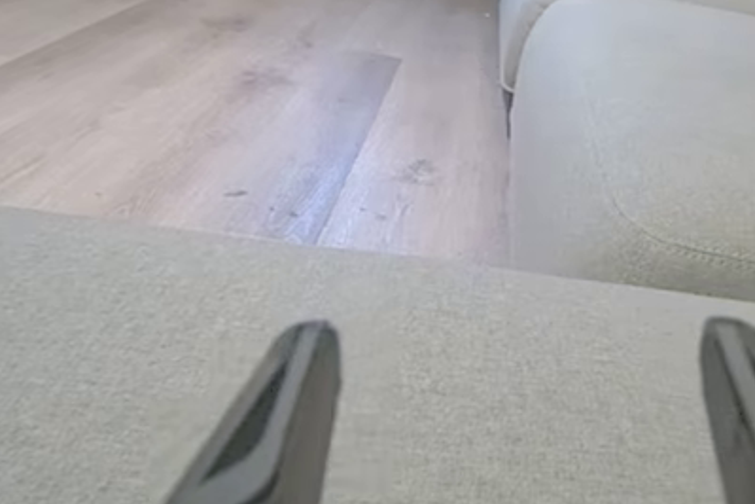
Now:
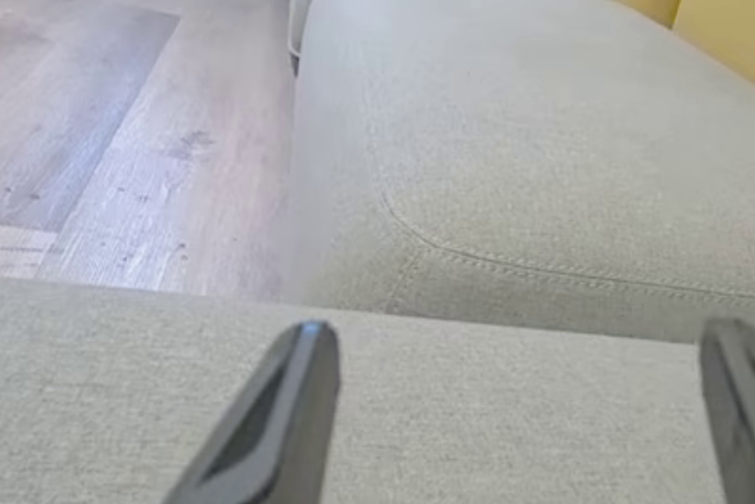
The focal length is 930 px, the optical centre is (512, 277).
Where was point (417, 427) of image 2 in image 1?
[673, 349]
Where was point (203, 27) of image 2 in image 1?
[422, 68]
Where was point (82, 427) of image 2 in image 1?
[443, 331]
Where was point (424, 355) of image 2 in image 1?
[670, 306]
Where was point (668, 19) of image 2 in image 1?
out of view
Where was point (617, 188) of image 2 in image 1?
out of view
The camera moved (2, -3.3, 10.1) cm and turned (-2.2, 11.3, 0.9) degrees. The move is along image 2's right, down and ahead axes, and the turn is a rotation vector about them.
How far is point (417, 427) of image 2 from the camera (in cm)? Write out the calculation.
In image 1: (673, 349)
Lens distortion: small
Without the rotation = (673, 349) rotated by (2.2, -11.3, -0.9) degrees = (489, 311)
Shift in y = 311 - 427 = -116 px
Pixels from centre = 311 - 277 = 34 px
Depth = (focal length × move down - pixels from centre × move ahead) / shift = (930 × (-3.3) - 34 × 10.1) / (-116) = (-3069 - 343.4) / (-116) = -3412.4 / (-116) = 29.4 cm
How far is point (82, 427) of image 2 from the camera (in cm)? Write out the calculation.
In image 1: (443, 331)
Lens distortion: small
Without the rotation = (443, 331) rotated by (2.2, -11.3, -0.9) degrees = (254, 299)
Shift in x = 254 - 82 = 172 px
Pixels from centre = 254 - 512 = -258 px
Depth = (focal length × move right - pixels from centre × move ahead) / shift = (930 × 2 - (-258) × 10.1) / 172 = (1860 - (-2605.8)) / 172 = 4465.8 / 172 = 26.0 cm
